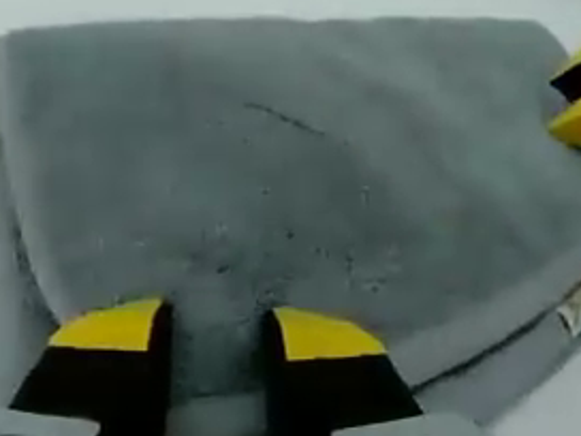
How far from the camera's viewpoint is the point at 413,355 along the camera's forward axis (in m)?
0.122

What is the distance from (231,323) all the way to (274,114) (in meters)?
0.074

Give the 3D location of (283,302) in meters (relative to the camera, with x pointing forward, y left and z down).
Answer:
(0.125, 0.002, 0.023)

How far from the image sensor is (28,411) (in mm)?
64

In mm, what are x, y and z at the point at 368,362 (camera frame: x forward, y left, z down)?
(91, -17, 30)

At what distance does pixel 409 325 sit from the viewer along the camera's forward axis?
0.127 meters

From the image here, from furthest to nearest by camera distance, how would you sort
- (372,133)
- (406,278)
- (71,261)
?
(372,133) → (406,278) → (71,261)

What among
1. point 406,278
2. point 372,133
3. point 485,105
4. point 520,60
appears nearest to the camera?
point 406,278

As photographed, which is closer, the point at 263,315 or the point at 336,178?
the point at 263,315

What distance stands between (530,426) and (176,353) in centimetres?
12.8

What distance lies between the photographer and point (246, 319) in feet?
0.392

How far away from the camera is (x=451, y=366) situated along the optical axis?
123mm

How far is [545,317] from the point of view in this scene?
0.469 feet

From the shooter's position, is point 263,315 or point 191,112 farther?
point 191,112

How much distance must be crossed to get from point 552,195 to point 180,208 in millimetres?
155

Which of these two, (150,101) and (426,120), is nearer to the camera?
(150,101)

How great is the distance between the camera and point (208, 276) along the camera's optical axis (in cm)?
12.3

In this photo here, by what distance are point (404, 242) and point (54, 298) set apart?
0.105 meters

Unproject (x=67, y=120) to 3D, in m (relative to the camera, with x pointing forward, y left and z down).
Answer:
(0.130, 0.071, -0.030)

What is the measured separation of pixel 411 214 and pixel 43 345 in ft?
0.389

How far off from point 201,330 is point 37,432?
0.194 ft

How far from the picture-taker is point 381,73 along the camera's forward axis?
18.3 centimetres

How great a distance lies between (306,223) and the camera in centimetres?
13.8
